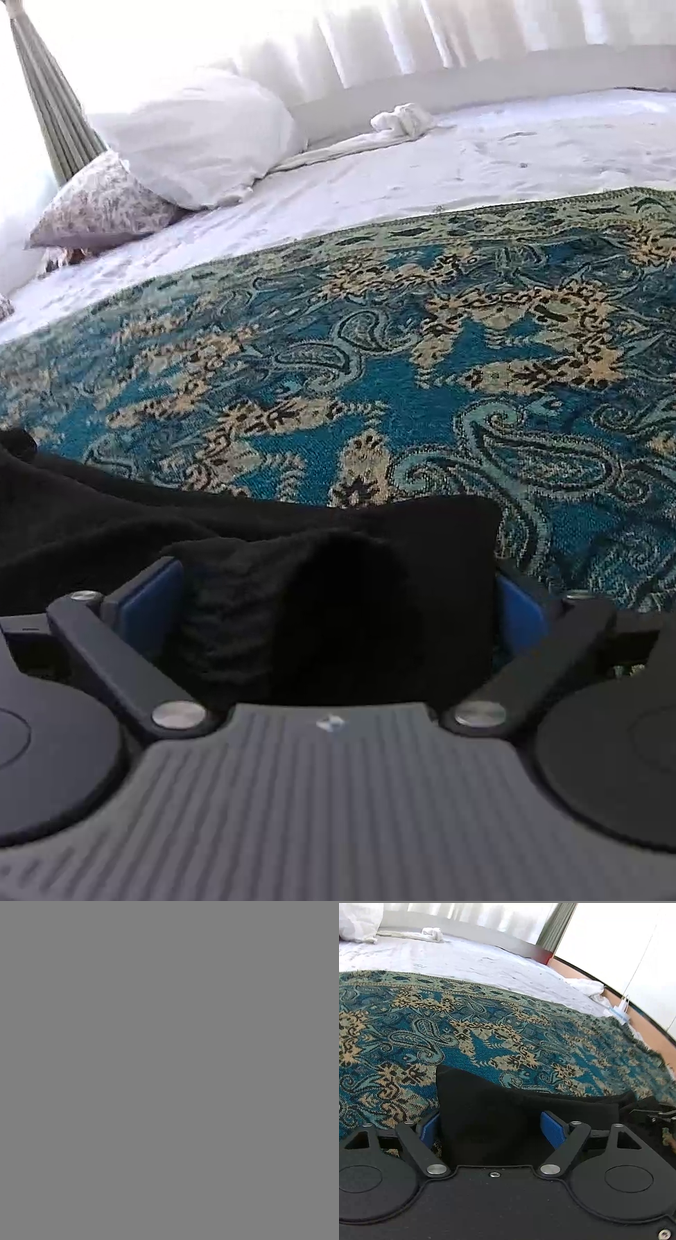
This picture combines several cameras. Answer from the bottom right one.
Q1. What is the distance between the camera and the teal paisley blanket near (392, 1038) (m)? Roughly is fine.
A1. About 0.19 m.

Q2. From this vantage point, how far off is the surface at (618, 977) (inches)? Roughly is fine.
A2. About 40 in.

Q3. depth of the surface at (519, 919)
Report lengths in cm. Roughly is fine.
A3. About 125 cm.

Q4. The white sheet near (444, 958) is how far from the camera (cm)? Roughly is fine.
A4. About 56 cm.

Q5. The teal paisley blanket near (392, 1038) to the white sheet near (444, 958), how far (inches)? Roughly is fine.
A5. About 20 in.

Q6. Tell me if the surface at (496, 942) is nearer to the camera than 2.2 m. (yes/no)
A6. Yes.

